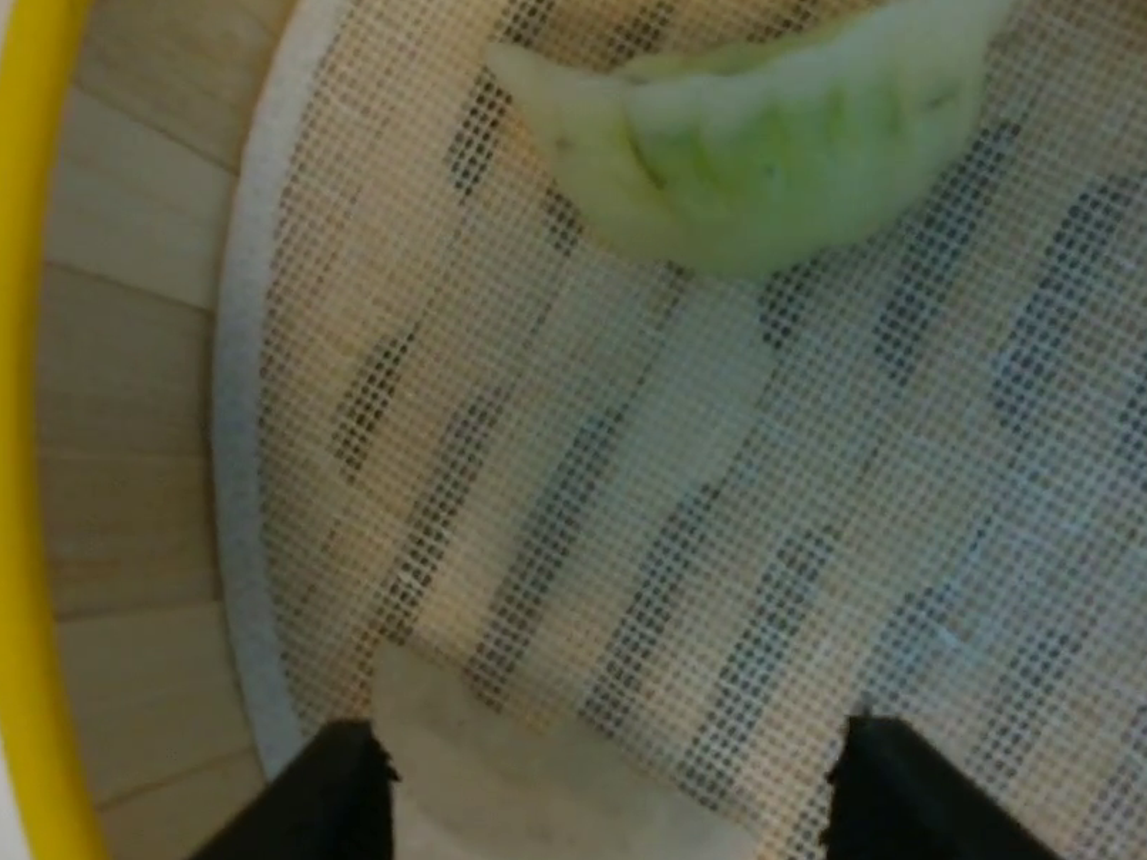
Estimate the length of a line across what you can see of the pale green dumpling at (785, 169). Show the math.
True size: about 2.3 cm
Opposite edges: (765, 42), (801, 262)
Size in pixels = sqrt((801 - 765)^2 + (262 - 42)^2) = 223 px
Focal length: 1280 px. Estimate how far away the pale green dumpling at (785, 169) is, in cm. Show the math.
Depth = focal length * true size / size in pixels = 1280 * 2.3 / 223 = 13.2 cm
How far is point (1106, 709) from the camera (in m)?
0.136
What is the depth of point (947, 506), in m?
0.141
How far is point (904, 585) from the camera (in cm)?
14.1
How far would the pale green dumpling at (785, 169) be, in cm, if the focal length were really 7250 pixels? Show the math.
Depth = focal length * true size / size in pixels = 7250 * 2.3 / 223 = 74.8 cm
